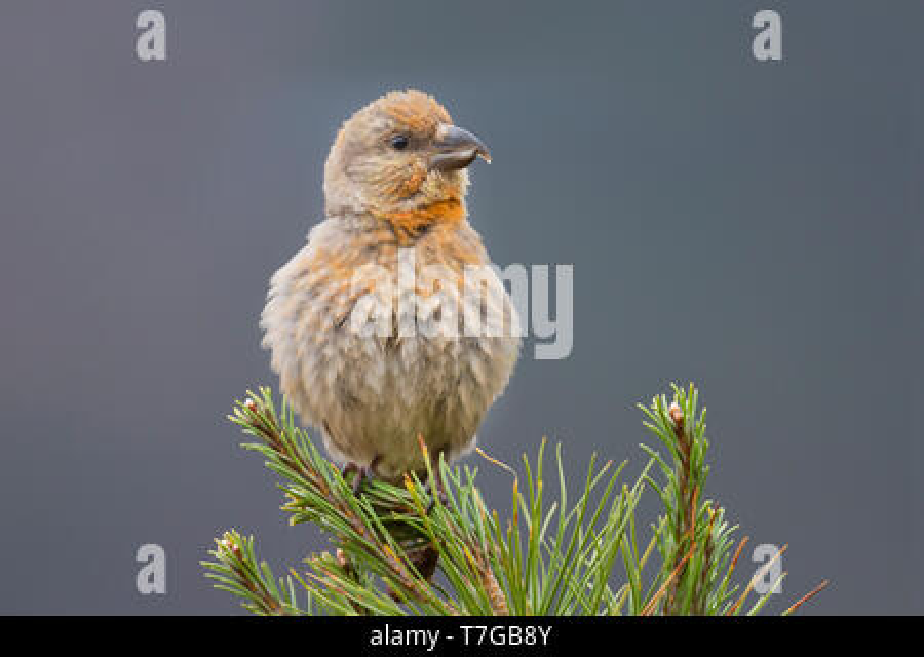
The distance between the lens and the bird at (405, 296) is 17.1 inches.
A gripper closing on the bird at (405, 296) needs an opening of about 2.8 inches.
